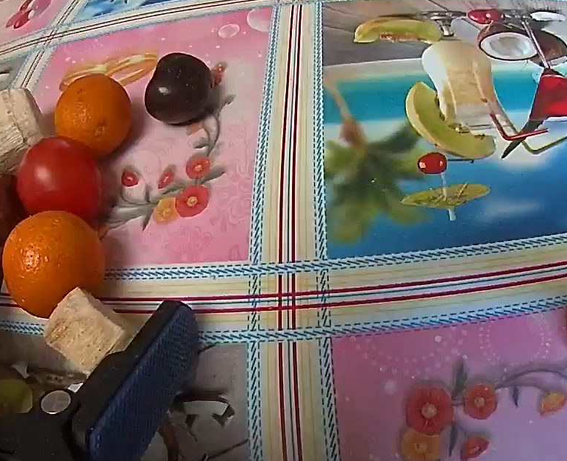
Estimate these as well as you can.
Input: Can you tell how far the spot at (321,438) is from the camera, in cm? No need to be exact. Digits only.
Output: 10
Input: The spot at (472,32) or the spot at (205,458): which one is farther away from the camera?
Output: spot at (472,32)
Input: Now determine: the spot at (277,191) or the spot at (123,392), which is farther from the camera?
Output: spot at (277,191)
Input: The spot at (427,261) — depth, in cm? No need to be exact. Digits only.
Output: 12
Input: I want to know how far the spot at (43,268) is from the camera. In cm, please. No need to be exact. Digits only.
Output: 11
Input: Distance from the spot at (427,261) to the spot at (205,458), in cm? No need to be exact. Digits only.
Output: 8
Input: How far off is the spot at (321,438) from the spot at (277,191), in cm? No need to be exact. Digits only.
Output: 7
